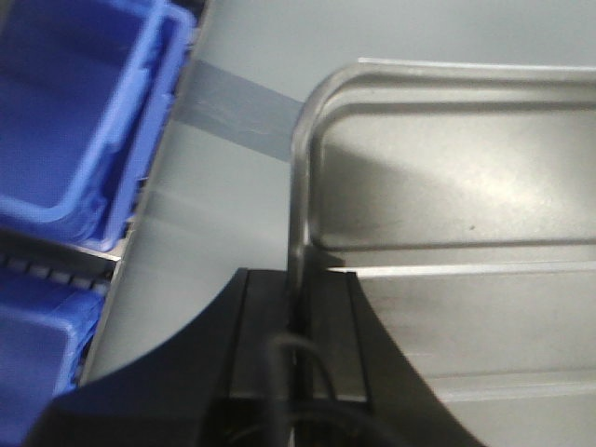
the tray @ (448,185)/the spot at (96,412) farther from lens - the tray @ (448,185)
